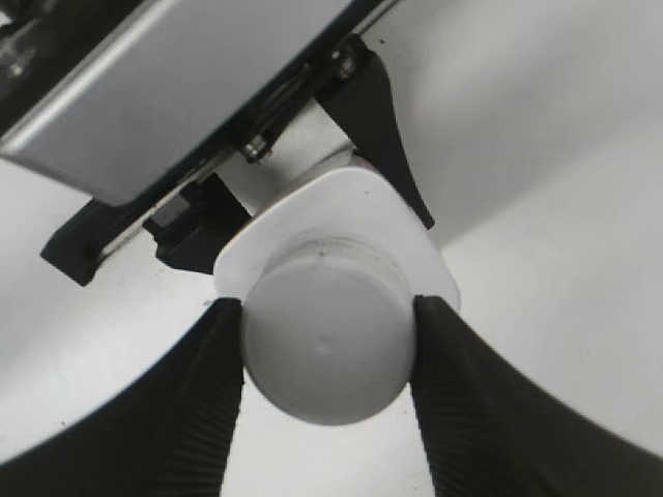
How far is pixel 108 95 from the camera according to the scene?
0.076 meters

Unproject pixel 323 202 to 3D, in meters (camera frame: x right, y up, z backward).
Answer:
(-0.003, 0.007, -0.125)

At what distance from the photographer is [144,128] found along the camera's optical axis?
8.1cm

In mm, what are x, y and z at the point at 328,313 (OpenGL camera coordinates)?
(-1, -18, -106)

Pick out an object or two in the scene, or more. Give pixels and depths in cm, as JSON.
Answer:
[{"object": "round white cap", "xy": [326, 335], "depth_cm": 10.6}]

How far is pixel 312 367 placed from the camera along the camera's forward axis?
0.107 m

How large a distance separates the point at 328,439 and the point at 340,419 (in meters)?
0.154

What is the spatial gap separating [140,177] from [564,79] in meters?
0.179

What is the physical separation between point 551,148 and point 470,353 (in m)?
0.147

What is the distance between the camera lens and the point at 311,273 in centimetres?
10.5

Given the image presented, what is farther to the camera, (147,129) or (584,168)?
(584,168)

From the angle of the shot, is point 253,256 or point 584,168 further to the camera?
point 584,168

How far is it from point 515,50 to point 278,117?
0.107 metres

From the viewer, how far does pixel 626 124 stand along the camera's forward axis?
204 millimetres

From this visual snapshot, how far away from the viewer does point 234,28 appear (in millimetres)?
77

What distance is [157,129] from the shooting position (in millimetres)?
82

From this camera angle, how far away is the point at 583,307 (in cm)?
22.0

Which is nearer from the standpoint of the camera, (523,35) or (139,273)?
(523,35)
